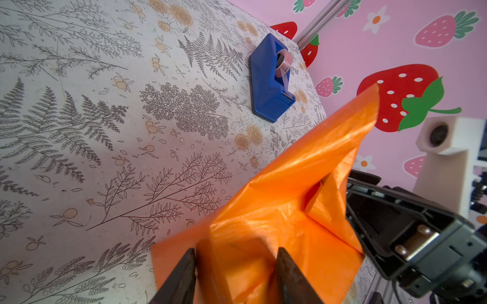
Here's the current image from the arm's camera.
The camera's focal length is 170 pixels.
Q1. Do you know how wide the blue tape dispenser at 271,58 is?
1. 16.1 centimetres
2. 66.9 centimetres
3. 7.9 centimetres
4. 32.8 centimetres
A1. 3

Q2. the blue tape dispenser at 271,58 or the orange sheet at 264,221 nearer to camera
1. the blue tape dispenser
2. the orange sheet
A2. 2

